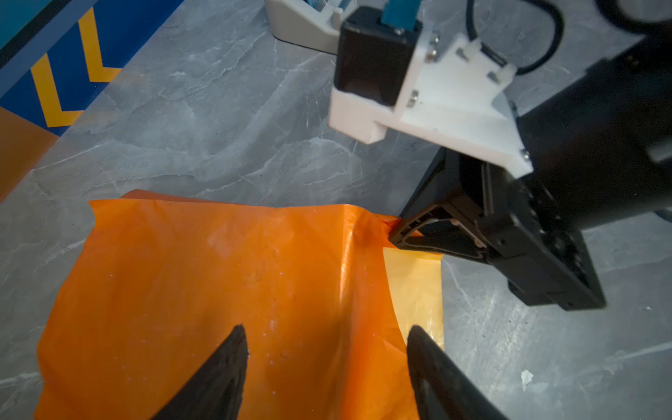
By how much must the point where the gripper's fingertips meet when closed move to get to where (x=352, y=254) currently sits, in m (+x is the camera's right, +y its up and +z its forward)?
(0.017, 0.021, 0.059)

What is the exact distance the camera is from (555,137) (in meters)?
0.095

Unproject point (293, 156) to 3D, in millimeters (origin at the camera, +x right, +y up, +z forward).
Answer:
(-38, 51, 262)

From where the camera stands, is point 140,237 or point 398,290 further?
point 398,290

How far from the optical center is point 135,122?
31.4 cm

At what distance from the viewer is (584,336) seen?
0.178 meters

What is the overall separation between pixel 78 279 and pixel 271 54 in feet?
0.977

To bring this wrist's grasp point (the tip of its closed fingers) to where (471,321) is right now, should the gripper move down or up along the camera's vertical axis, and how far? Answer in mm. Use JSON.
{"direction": "down", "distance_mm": 37}

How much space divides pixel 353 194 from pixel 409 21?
0.163 metres

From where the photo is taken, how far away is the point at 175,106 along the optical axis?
12.29 inches

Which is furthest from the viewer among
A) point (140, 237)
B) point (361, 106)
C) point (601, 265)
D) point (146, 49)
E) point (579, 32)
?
point (146, 49)

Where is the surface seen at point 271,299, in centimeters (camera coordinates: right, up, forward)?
(-3.5, -5.4, 14.7)

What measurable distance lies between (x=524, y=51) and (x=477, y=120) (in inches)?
9.94

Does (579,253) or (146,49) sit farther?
(146,49)

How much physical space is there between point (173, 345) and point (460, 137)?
18.8 cm

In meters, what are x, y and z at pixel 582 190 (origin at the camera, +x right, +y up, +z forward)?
(0.100, 0.006, 0.092)

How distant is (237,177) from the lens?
10.42 inches

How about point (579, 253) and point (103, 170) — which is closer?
point (579, 253)

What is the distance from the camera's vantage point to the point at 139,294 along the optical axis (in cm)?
15.3

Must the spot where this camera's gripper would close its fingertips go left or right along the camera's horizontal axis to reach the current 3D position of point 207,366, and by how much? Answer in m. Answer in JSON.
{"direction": "left", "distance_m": 0.036}

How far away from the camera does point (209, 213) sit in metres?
0.165

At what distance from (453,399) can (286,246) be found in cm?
11.4

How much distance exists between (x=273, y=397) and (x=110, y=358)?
0.105 meters

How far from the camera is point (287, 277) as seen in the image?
0.150 meters

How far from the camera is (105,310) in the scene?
0.153 meters

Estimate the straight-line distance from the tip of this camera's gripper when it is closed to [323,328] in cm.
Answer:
4.9

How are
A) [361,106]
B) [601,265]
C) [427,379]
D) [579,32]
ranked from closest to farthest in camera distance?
[427,379]
[361,106]
[601,265]
[579,32]
